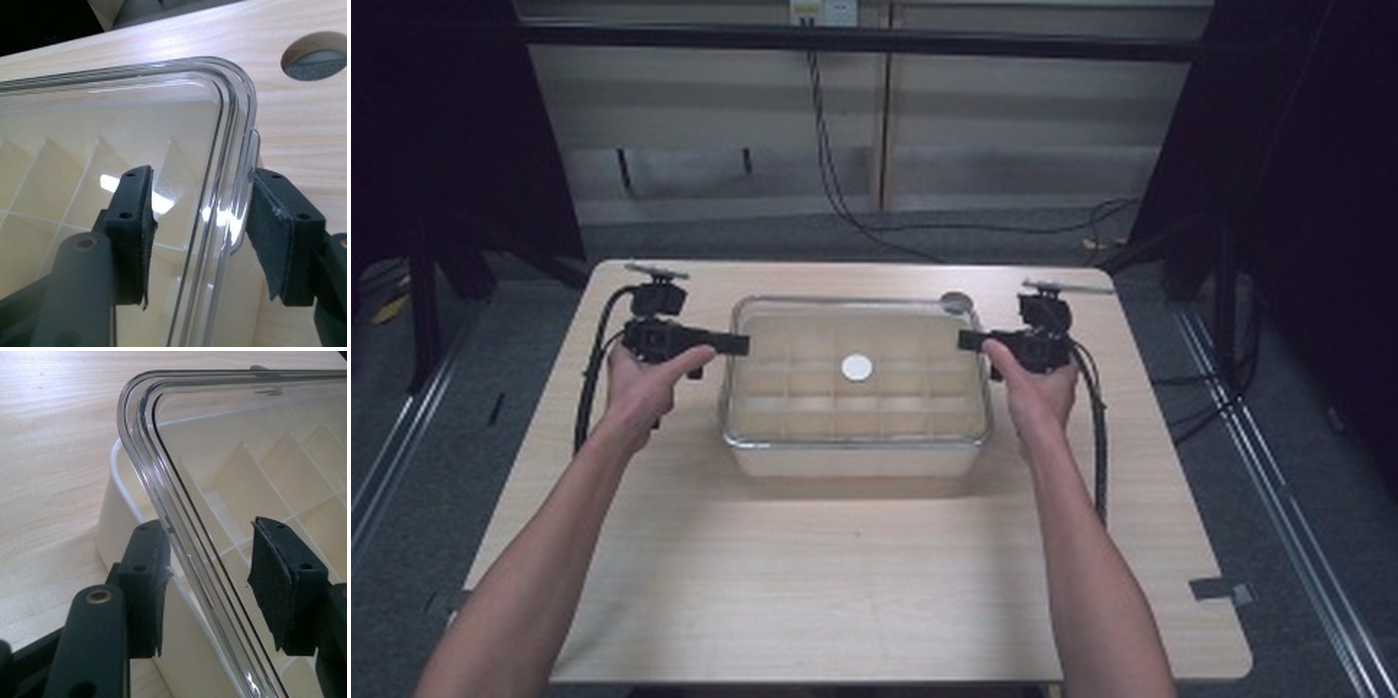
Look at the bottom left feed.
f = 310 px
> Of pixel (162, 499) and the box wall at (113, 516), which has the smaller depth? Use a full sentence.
Of the box wall at (113, 516) and pixel (162, 499), the one nearer the lens is pixel (162, 499).
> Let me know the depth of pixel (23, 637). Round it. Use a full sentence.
From the lens, pixel (23, 637) is about 16 cm away.
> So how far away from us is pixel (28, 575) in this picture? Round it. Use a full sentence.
The camera depth at pixel (28, 575) is 17 cm.
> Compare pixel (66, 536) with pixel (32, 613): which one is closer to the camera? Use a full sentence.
In the comparison between pixel (66, 536) and pixel (32, 613), the closer to the camera is pixel (32, 613).
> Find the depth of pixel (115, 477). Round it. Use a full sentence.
The camera is separated from pixel (115, 477) by 12 cm.
